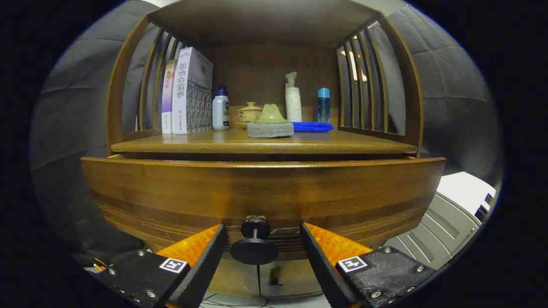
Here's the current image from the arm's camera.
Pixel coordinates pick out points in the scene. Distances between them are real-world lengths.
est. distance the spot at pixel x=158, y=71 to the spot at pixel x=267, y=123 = 13 in
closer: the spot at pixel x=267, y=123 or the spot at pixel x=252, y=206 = the spot at pixel x=252, y=206
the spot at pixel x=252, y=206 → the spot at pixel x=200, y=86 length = 15 in
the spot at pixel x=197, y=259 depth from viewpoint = 3 in
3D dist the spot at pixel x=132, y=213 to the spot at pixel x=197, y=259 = 6 in
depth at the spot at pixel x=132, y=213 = 5 in
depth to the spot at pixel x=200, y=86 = 14 in
